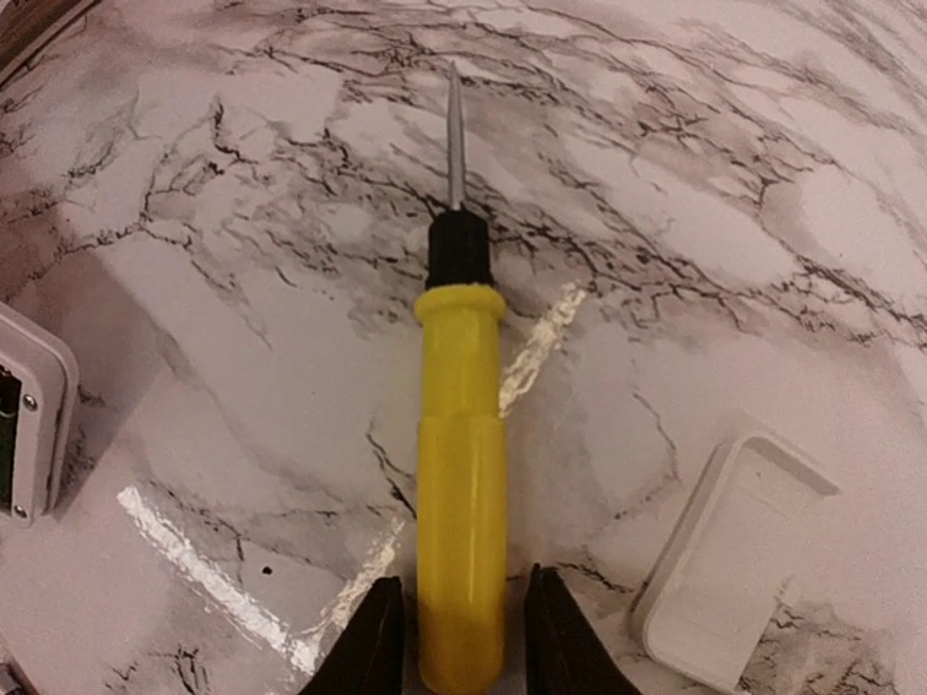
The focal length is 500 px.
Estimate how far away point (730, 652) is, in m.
0.091
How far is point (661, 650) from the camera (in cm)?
9.2
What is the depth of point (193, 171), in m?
0.125
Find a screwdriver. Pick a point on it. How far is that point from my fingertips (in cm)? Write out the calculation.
Where the fingertips would meet: at (463, 593), depth ≈ 9.4 cm
Screwdriver: at (458, 310), depth ≈ 9.6 cm
Forward = object depth − fingertip depth = 9.6 − 9.4 = 0.2 cm
Right of the fingertips ≈ -0.1 cm
Down from the fingertips ≈ -5.8 cm
Straight-line distance = √(forward² + right² + down²) = √(0.2² + (-0.1)² + (-5.8)²) = 5.8 cm
